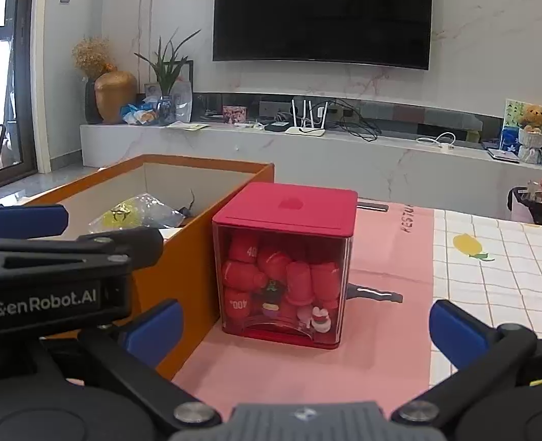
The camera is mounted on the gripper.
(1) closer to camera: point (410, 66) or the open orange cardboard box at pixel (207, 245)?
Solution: the open orange cardboard box at pixel (207, 245)
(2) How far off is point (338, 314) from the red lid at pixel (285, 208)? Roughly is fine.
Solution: 10 cm
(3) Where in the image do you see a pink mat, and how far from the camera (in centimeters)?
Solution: (380, 275), 43 cm
